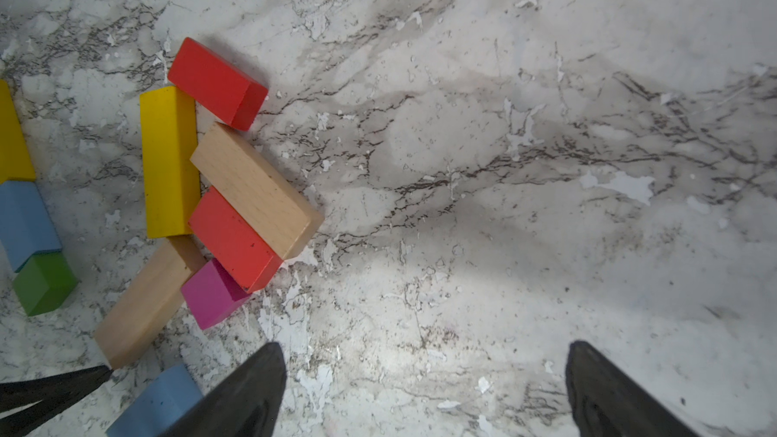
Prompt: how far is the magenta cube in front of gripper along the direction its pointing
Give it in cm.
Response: 7.1cm

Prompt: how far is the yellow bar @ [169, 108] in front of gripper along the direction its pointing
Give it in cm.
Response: 13.0cm

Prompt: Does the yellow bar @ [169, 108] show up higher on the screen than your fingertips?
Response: yes

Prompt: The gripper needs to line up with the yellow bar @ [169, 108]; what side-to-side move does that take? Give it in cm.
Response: 16.4cm to the left

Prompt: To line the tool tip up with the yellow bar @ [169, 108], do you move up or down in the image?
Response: up

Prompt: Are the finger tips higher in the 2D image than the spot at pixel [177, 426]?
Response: yes

